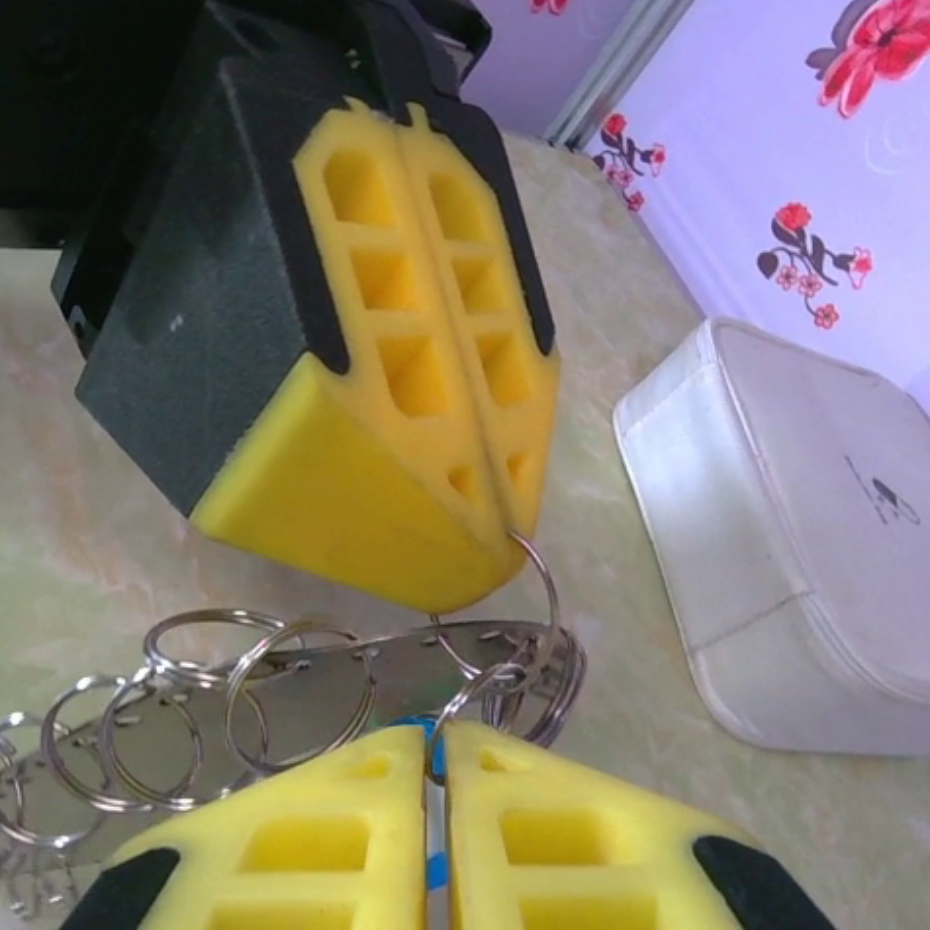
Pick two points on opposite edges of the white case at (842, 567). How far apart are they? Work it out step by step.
Physical span ≈ 26.9 cm
Edge pixels: (767, 335), (903, 754)
Span in pixels = sqrt((903 - 767)^2 + (754 - 335)^2) = 441 px
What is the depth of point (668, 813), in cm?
6.8
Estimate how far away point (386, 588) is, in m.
0.104
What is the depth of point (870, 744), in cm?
42.2
